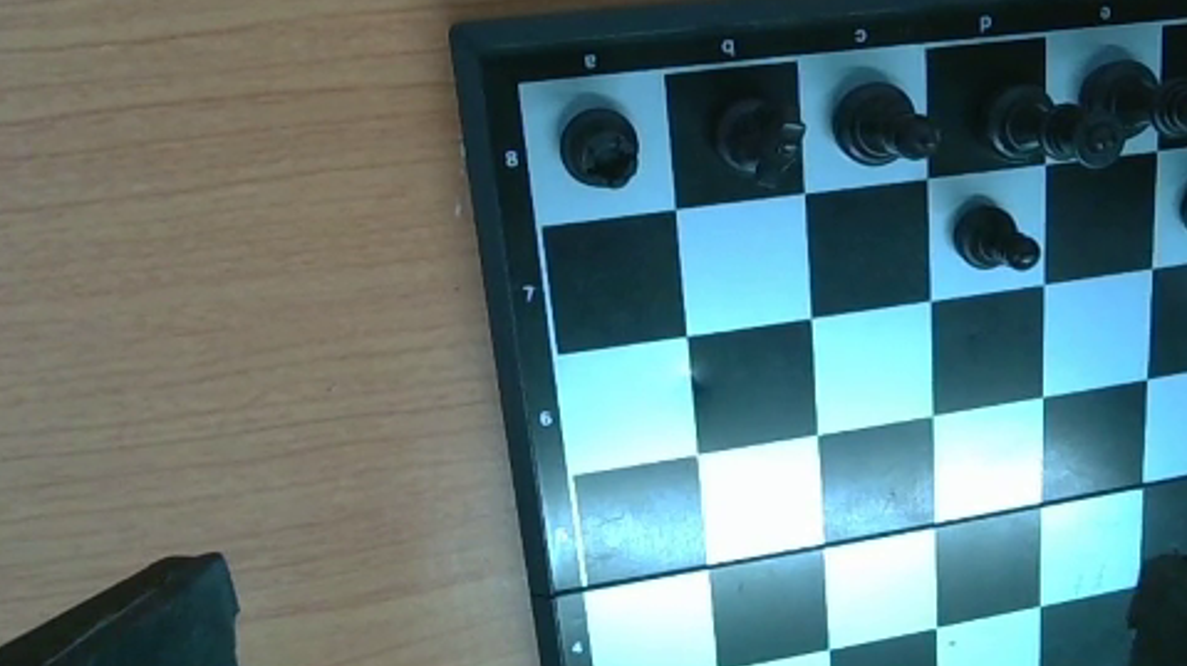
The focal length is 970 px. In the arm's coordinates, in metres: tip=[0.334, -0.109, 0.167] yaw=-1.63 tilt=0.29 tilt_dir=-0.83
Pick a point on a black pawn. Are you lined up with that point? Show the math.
Black pawn: pixel (987, 236)
Where the gripper would land: (563, 284)
Error right in the image: about 0.104 m
Error up in the image: about 0.009 m
Image right, in the arm's axes = (cos(yaw), sin(yaw)) = (cos(-1.63), sin(-1.63)) = (-0.059, -0.998)
Image up, in the arm's axes = (-sin(yaw), cos(yaw)) = (0.998, -0.059)
Move = error right * image right + error up * image up = 0.104 * (-0.059, -0.998) + 0.009 * (0.998, -0.059) = (0.003, -0.104) m
Goal = tip + move = (0.334, -0.109) + (0.003, -0.104) = (0.337, -0.213) m
Length of the move = sqrt(0.003^2 + (-0.104)^2) = 0.104 m
Lined up (within 0.02 m)? 0.104 >= 0.02, so no
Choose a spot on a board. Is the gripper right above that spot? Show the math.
Board: pixel (848, 484)
Where the gripper would land: (563, 284)
Error right in the image: about 0.074 m
Error up in the image: about -0.058 m
Image right, in the arm's axes = (cos(yaw), sin(yaw)) = (cos(-1.63), sin(-1.63)) = (-0.059, -0.998)
Image up, in the arm's axes = (-sin(yaw), cos(yaw)) = (0.998, -0.059)
Move = error right * image right + error up * image up = 0.074 * (-0.059, -0.998) + (-0.058) * (0.998, -0.059) = (-0.062, -0.070) m
Goal = tip + move = (0.334, -0.109) + (-0.062, -0.070) = (0.272, -0.179) m
Length of the move = sqrt((-0.062)^2 + (-0.070)^2) = 0.094 m
Lined up (within 0.02 m)? 0.094 >= 0.02, so no
